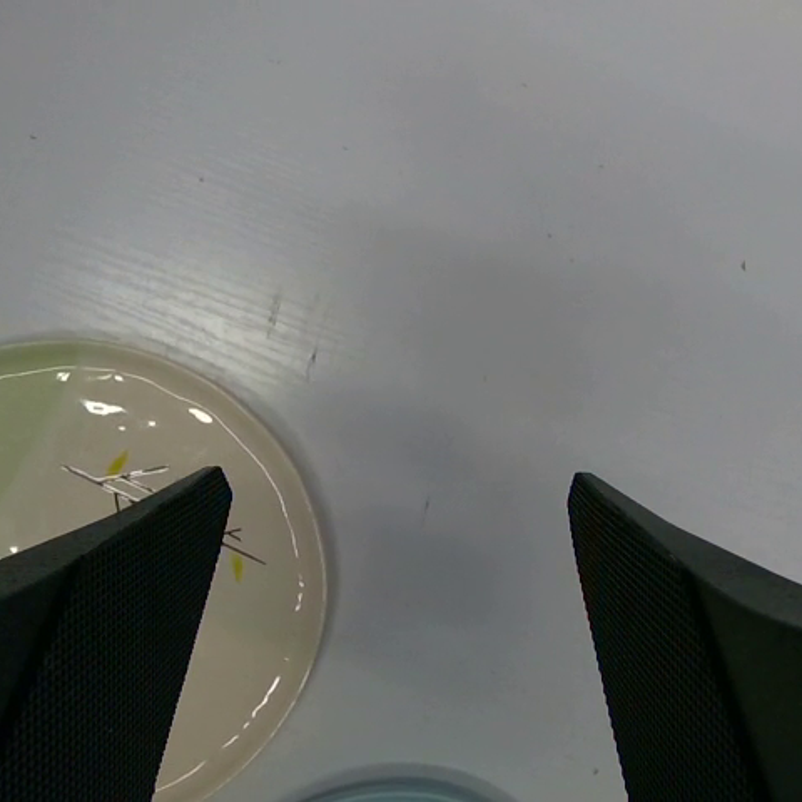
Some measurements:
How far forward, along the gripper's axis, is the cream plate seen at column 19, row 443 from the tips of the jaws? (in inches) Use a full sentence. For the fingertips to be even with the cream plate seen at column 19, row 443, the arm must advance 3.2 in.
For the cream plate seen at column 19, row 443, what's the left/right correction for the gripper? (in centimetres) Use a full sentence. The left-right offset of the cream plate seen at column 19, row 443 with respect to the end effector is 16.7 cm to the left.
